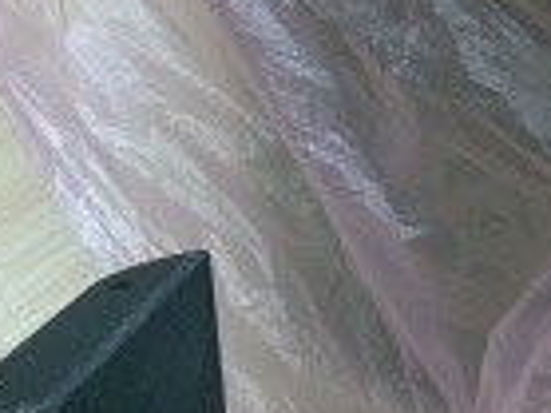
[request] Could you figure out which of the surface at [49, 275] and the surface at [156, 319] is farther away?
(A) the surface at [156, 319]
(B) the surface at [49, 275]
[reply] (B)
[request] Let me know the depth of the surface at [180, 399].
(A) 21 mm
(B) 193 mm
(C) 45 mm
(D) 93 mm
[reply] (D)
[request] which is deeper the surface at [152, 319] or the surface at [33, 315]
(A) the surface at [33, 315]
(B) the surface at [152, 319]
[reply] (A)
[request] What depth would a depth sensor at the camera report for the surface at [45, 244]?
(A) 91 mm
(B) 268 mm
(C) 156 mm
[reply] (B)
[request] Camera-to-surface at [120, 323] range?
(A) 55 mm
(B) 84 mm
(C) 36 mm
[reply] (B)
